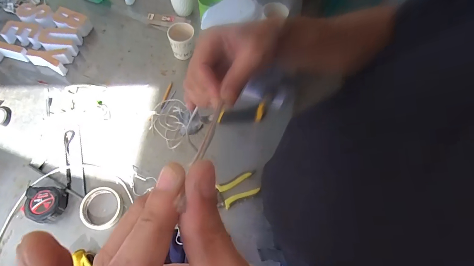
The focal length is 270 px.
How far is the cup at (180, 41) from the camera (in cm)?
78.5
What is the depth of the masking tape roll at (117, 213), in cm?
62.4
